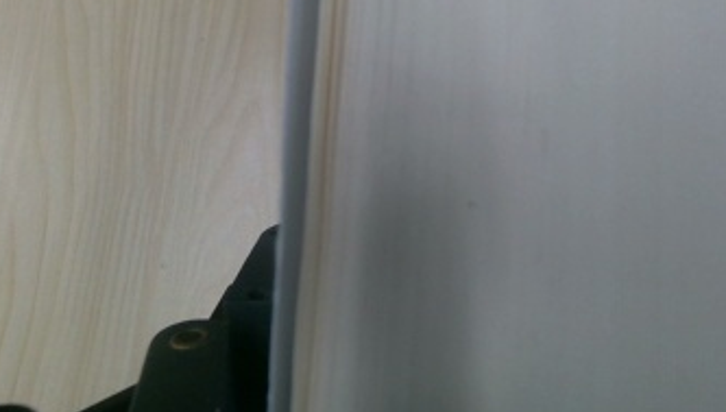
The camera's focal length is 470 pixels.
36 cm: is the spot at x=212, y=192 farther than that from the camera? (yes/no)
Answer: no
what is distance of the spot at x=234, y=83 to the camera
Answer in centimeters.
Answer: 29.9 cm
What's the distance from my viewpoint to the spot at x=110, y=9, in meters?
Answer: 0.308 m
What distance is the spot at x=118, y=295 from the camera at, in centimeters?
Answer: 27.2 cm
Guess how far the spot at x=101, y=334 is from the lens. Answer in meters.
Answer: 0.268 m
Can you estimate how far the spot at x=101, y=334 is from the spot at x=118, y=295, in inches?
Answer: 0.9 in
